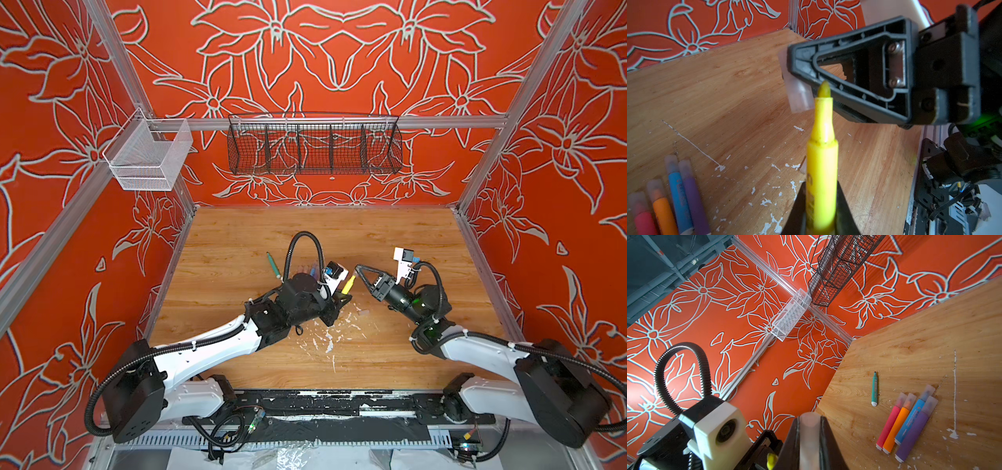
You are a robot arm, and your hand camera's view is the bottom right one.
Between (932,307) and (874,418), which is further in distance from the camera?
(932,307)

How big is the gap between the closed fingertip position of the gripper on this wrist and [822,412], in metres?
0.584

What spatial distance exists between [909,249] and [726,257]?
90.6 centimetres

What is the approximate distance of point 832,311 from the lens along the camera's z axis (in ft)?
2.635

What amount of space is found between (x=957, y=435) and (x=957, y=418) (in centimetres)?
2.5

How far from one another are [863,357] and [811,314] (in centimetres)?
43.1

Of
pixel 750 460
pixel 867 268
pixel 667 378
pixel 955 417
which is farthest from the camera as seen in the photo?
pixel 667 378

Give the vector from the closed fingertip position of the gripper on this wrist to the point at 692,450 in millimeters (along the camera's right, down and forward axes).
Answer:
(-109, 40, 30)

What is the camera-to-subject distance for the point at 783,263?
0.729 m

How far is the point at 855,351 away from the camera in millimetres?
722

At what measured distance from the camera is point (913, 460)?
0.783 feet

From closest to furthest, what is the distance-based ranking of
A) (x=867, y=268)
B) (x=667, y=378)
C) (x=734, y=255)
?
1. (x=867, y=268)
2. (x=667, y=378)
3. (x=734, y=255)

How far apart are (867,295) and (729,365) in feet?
2.427

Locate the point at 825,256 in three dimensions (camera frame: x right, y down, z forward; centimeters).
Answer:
(6.2, -33.6, 51.3)

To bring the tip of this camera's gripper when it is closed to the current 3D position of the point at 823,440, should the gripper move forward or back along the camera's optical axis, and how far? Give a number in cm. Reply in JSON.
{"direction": "back", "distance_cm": 2.4}

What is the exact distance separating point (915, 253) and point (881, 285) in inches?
5.34

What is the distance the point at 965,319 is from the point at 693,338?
1.010 m

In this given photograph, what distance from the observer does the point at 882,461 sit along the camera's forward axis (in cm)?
28.0

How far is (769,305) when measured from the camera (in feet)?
2.614

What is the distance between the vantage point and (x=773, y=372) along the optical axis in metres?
0.732

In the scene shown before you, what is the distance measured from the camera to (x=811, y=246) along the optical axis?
1.808ft

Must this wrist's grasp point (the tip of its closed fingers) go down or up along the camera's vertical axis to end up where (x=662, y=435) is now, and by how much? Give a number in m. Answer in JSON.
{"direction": "down", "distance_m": 0.048}

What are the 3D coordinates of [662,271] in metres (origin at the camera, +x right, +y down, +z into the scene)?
(-2.032, -0.985, 1.804)

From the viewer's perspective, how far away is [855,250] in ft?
1.520

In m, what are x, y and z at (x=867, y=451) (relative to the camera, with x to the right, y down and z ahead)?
(0.141, 0.235, 0.322)

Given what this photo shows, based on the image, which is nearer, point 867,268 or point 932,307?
point 932,307

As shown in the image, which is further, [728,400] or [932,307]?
[728,400]
